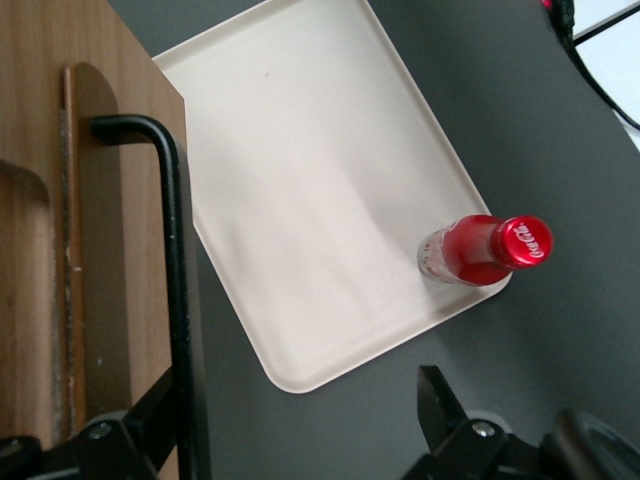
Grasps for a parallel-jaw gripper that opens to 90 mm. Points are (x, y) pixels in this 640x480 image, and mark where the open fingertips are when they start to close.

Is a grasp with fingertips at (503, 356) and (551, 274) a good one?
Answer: No

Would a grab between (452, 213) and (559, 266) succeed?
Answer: Yes

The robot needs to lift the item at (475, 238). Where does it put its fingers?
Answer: [[486, 207], [500, 287]]

